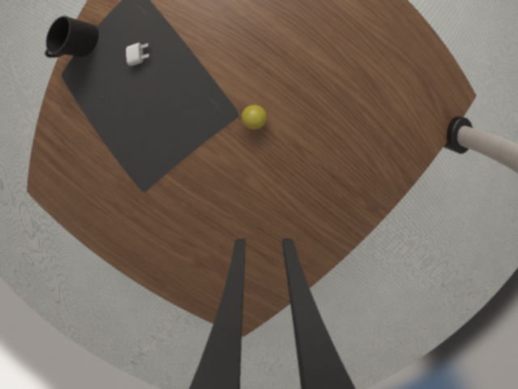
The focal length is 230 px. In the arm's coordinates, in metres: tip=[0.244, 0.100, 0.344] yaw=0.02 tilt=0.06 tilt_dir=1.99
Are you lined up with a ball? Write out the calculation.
Ball: at (253, 117)
Where the gripper would land: (262, 134)
Error right in the image ≈ -0.014 m
Error up in the image ≈ 0.035 m
Image right, in the arm's axes = (cos(yaw), sin(yaw)) = (cos(0.02), sin(0.02)) = (1.000, 0.020)
Image up, in the arm's axes = (-sin(yaw), cos(yaw)) = (-0.020, 1.000)
Move = error right × image right + error up × image up = -0.014 × (1.000, 0.020) + 0.035 × (-0.020, 1.000) = (-0.015, 0.035) m
New position = tip + move = (0.244, 0.100) + (-0.015, 0.035) = (0.229, 0.135) m
Distance to move = √((-0.015)² + 0.035²) = 0.038 m
Lined up (within 0.02 m)? 0.038 ≥ 0.02, so no
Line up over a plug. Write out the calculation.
Plug: at (136, 53)
Where the gripper would land: (262, 134)
Error right in the image ≈ -0.235 m
Error up in the image ≈ 0.172 m
Image right, in the arm's axes = (cos(yaw), sin(yaw)) = (cos(0.02), sin(0.02)) = (1.000, 0.020)
Image up, in the arm's axes = (-sin(yaw), cos(yaw)) = (-0.020, 1.000)
Move = error right × image right + error up × image up = -0.235 × (1.000, 0.020) + 0.172 × (-0.020, 1.000) = (-0.238, 0.167) m
New position = tip + move = (0.244, 0.100) + (-0.238, 0.167) = (0.006, 0.267) m
Distance to move = √((-0.238)² + 0.167²) = 0.291 m
Lined up before moving (within 0.02 m)? 0.291 ≥ 0.02, so no
